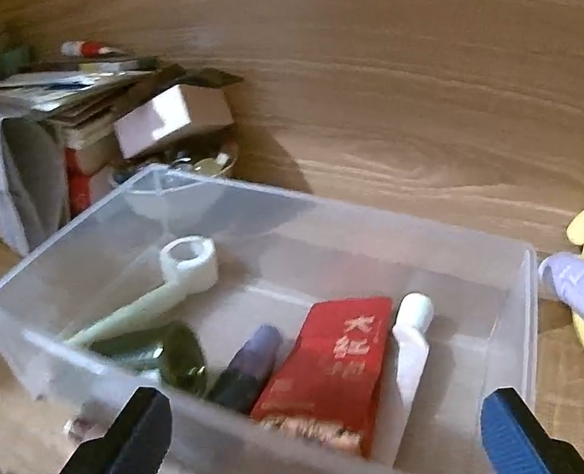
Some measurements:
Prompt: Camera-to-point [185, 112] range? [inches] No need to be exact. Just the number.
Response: 13

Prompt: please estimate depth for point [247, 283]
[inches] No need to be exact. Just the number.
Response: 13

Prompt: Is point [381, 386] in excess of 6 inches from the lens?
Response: yes

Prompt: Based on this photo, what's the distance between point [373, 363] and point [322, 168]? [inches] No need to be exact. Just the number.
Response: 8

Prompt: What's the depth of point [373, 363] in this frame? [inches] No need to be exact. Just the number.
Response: 9

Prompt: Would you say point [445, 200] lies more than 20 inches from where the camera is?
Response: no

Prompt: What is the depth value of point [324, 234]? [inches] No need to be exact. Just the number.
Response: 11

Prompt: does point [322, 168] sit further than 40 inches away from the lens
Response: no

